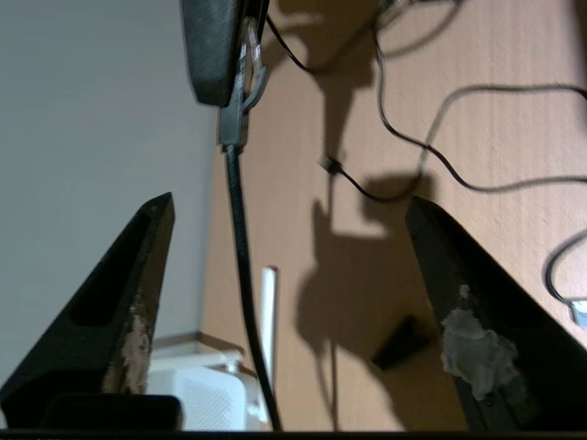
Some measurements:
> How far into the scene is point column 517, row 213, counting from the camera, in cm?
35.8
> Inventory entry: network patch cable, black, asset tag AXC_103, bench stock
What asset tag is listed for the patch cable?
AXC_103
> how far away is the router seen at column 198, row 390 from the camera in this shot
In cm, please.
49.7
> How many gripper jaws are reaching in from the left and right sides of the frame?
There are two, one on each side.
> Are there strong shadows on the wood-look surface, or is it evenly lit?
There are strong dark shadows across the surface, so it isn't evenly lit.
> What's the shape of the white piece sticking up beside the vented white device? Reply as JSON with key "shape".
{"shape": "long thin straight bar"}
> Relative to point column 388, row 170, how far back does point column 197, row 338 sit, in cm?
12.7
